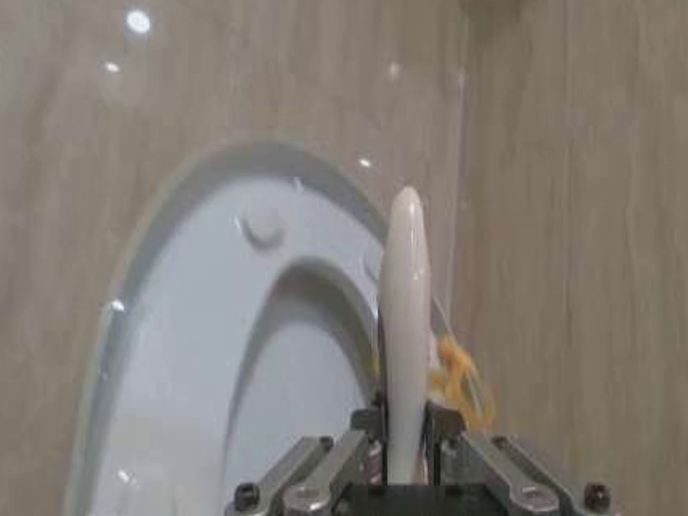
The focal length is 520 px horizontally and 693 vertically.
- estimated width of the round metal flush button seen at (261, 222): 39 millimeters.
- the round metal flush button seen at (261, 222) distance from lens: 457 millimeters.
